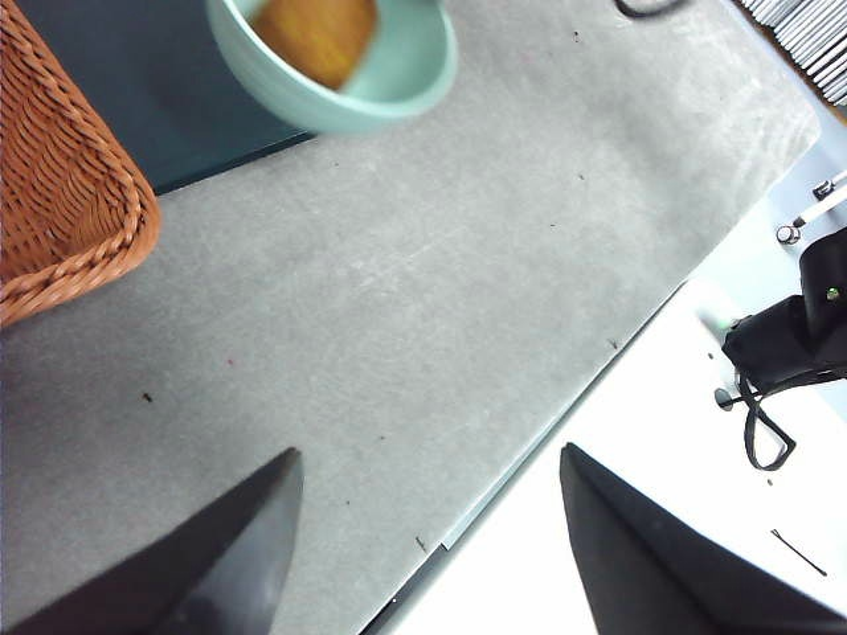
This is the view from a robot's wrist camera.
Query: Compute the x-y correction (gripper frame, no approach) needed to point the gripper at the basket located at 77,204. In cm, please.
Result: Left 17 cm; up 2 cm
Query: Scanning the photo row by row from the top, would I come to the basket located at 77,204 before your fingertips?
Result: Yes
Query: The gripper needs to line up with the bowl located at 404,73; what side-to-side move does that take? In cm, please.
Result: Left 2 cm
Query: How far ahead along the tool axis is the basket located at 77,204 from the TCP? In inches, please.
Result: 7 in
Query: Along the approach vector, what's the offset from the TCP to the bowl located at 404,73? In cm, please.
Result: 32 cm
